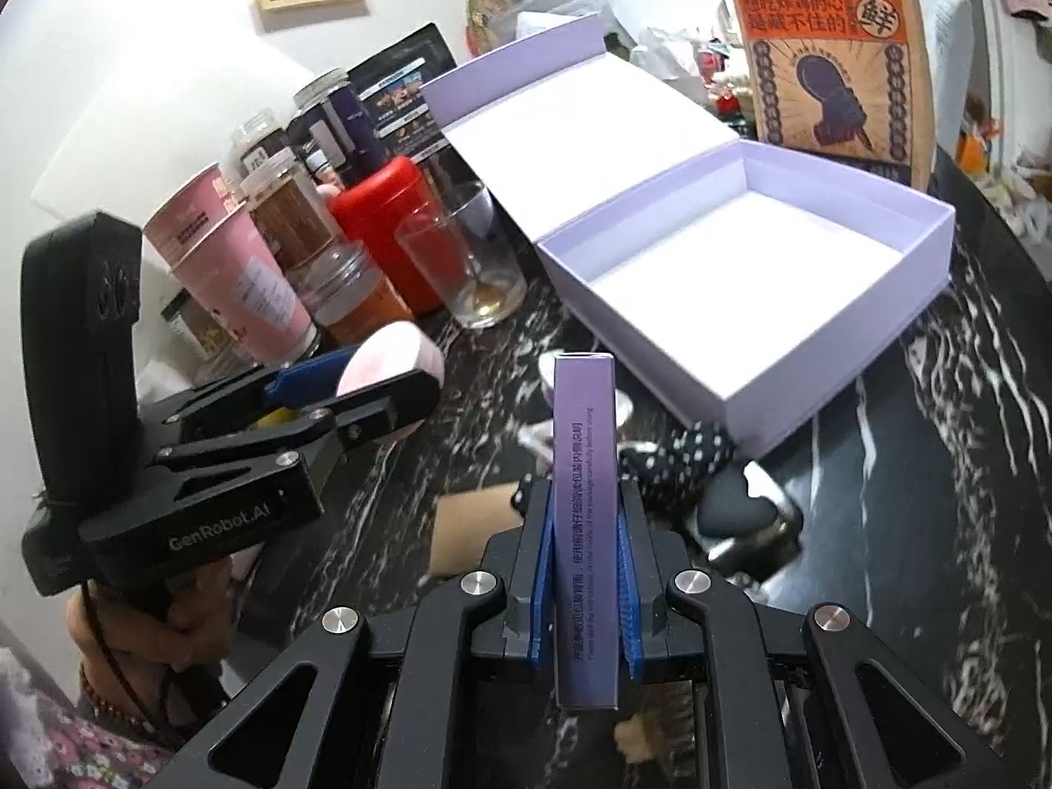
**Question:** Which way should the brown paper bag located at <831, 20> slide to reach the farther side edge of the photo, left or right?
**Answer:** left

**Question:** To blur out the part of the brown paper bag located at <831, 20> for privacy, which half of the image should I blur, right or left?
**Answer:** right

